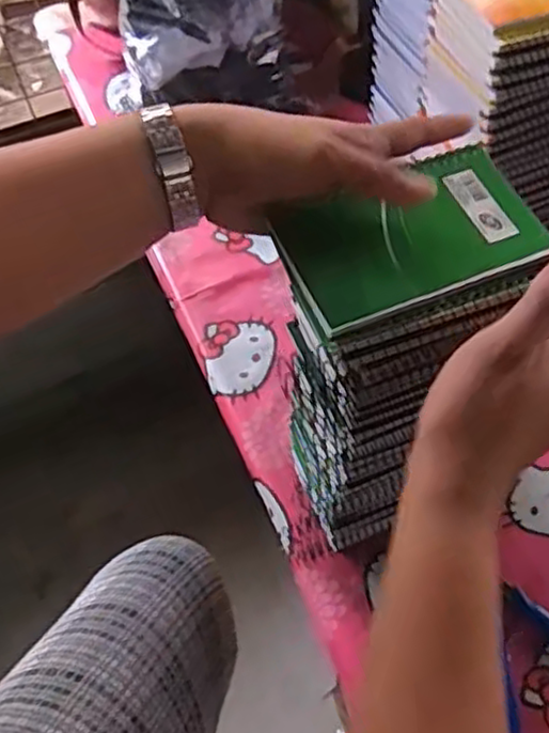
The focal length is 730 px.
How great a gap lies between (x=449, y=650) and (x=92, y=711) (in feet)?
1.20

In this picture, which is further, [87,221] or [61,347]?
[61,347]

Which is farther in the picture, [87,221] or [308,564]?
[308,564]

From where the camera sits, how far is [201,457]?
1383 mm

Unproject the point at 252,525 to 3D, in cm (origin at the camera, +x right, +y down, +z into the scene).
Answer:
(-3.3, 29.4, 134.4)

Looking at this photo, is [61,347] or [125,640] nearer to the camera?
[125,640]

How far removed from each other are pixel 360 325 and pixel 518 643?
316 millimetres

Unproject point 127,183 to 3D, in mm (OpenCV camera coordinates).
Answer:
(-68, -87, 372)

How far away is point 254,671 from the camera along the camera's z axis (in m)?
1.26

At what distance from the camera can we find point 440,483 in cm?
31.1

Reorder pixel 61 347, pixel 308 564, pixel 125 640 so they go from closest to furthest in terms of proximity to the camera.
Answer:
1. pixel 308 564
2. pixel 125 640
3. pixel 61 347

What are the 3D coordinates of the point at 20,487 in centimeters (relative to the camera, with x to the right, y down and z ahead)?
(-44.5, 22.4, 139.6)

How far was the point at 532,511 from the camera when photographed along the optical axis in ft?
1.87

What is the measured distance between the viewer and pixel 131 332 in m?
1.28

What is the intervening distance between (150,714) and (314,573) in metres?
0.17

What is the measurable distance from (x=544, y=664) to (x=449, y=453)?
0.30 m

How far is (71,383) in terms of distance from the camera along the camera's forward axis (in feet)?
4.61

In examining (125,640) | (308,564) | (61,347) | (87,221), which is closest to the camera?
(87,221)

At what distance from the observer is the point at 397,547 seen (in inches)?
12.72

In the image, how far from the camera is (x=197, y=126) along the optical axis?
1.212ft

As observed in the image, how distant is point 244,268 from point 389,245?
38.3 cm

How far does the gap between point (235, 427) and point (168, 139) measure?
1.041 feet

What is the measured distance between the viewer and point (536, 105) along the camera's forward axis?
1.709 feet
